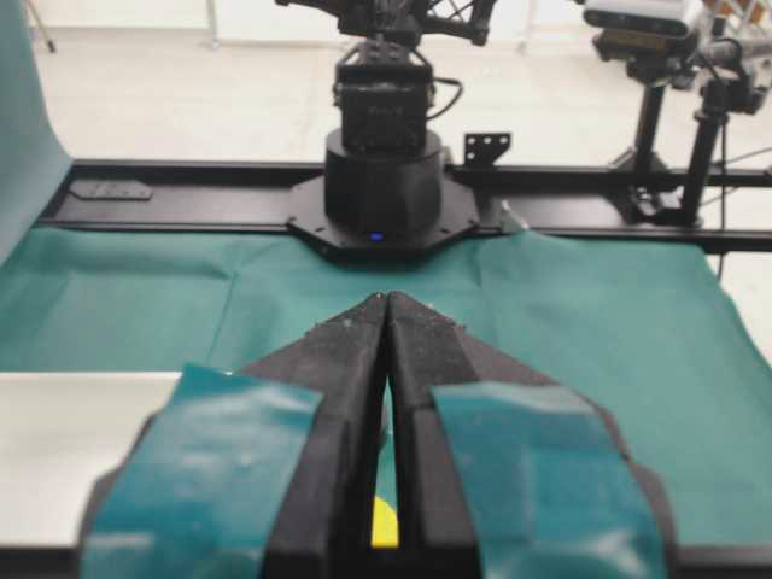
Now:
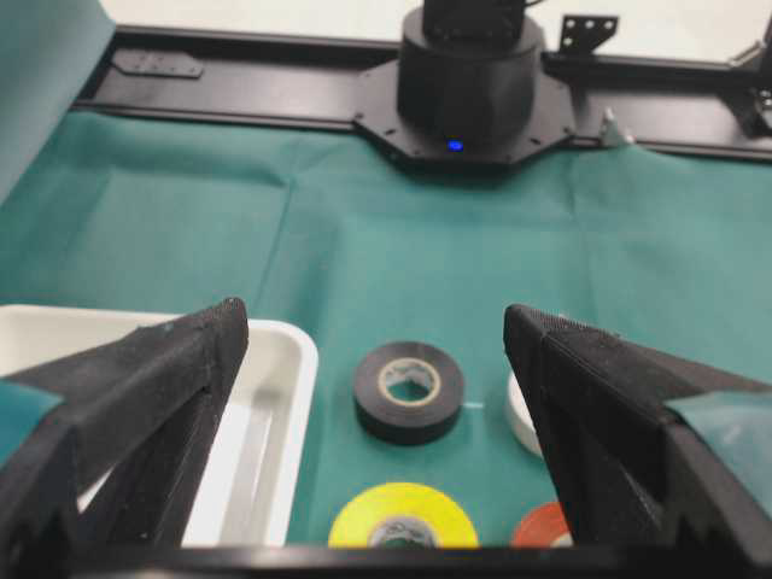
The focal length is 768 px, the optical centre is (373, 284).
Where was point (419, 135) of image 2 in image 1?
[345, 231]
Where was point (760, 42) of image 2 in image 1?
[632, 147]
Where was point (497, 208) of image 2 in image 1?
[415, 285]
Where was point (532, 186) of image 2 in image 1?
[444, 267]
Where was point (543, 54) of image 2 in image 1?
[449, 166]
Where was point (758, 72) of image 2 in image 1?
[633, 172]
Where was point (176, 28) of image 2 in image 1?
[128, 159]
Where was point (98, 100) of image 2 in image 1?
[58, 218]
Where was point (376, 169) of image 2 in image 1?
[309, 261]
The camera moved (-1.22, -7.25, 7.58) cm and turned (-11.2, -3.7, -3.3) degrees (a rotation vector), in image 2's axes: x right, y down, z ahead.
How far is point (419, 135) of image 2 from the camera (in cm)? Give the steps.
In image 1: (345, 231)
Lens distortion: small
Without the rotation = (345, 231) rotated by (11.2, 3.7, 3.3) degrees = (402, 76)
Parallax in y = 76 − 135 = -59 px
Pixels from centre = 76 − 284 = -208 px
Depth = (focal length × move down − pixels from centre × move ahead) ÷ parallax = (768 × (-7.25) − (-208) × 7.58) ÷ (-59) = (-5568 − (-1576.64)) ÷ (-59) = -3991.36 ÷ (-59) = 67.7 cm
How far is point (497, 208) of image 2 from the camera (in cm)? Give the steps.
In image 1: (415, 285)
Lens distortion: small
Without the rotation = (415, 285) rotated by (11.2, 3.7, 3.3) degrees = (471, 137)
Parallax in y = 137 − 208 = -71 px
Pixels from centre = 137 − 284 = -147 px
Depth = (focal length × move down − pixels from centre × move ahead) ÷ parallax = (768 × (-7.25) − (-147) × 7.58) ÷ (-71) = (-5568 − (-1114.26)) ÷ (-71) = -4453.74 ÷ (-71) = 62.7 cm
